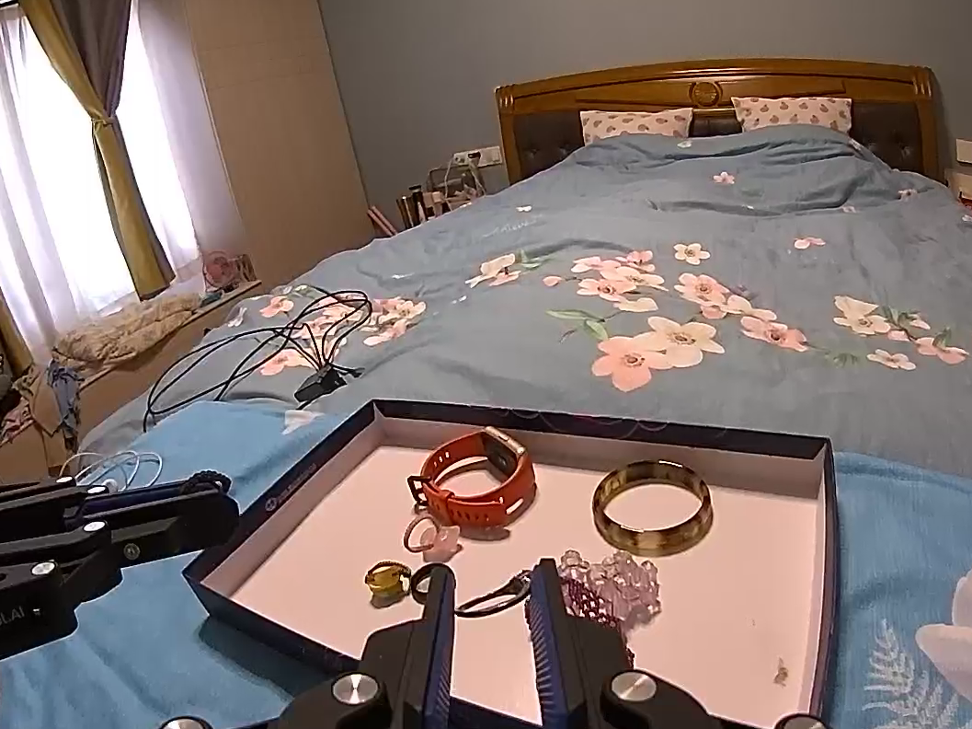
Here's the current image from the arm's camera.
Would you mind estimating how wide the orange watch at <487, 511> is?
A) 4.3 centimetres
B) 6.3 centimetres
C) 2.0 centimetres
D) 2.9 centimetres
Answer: B
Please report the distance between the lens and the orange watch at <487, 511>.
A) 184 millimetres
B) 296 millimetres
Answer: B
